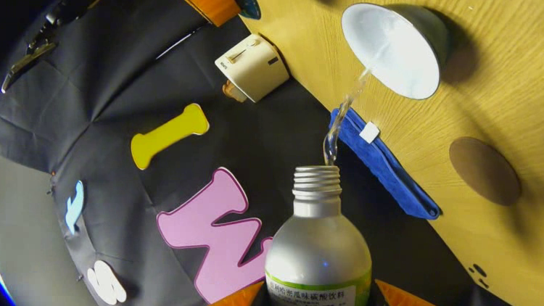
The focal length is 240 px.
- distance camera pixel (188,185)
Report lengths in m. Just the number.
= 0.682
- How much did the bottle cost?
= The photo can't show that.
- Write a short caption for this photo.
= Liquid streams between a silver bottle and a white cup, with colourful letters on a dark surface nearby.
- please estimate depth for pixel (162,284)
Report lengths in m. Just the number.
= 0.560
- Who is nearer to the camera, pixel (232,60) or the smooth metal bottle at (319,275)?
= smooth metal bottle at (319,275)
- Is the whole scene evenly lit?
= No, some areas are bright and others are dark.
